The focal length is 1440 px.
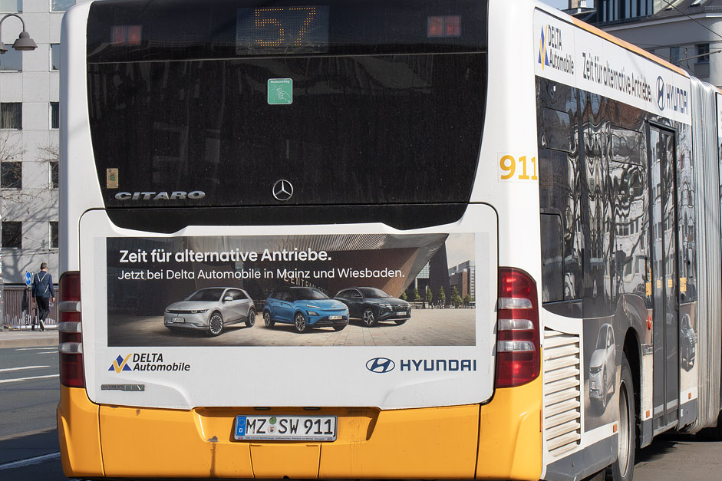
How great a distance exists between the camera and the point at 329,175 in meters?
7.44

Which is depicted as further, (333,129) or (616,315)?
(616,315)

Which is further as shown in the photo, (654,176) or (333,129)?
(654,176)

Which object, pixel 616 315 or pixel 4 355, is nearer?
pixel 616 315

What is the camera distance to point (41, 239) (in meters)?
73.9

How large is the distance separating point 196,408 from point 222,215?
101 cm

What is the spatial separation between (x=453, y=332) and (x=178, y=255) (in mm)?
1509

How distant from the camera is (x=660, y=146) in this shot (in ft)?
33.8

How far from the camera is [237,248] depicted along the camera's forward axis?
748 cm

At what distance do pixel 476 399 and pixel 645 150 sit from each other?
332 cm

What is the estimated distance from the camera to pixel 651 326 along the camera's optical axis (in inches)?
389

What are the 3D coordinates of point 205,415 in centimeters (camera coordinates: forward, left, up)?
(754, 81, -91)

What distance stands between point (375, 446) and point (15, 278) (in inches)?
2729

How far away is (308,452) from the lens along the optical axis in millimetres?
7392

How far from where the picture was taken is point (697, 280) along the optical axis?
38.2ft

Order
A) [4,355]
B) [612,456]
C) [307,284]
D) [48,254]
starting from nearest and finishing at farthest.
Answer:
[307,284]
[612,456]
[4,355]
[48,254]

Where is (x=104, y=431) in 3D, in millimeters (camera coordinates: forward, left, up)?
(7633, 1350, -1007)

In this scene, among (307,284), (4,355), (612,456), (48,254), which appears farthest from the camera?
(48,254)

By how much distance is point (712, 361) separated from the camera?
12.2 meters

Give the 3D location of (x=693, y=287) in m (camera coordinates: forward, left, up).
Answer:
(11.51, -2.68, -0.38)

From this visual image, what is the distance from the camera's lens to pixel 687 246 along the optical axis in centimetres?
1128

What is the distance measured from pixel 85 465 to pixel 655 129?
15.7 ft

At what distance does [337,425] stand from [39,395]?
41.6ft
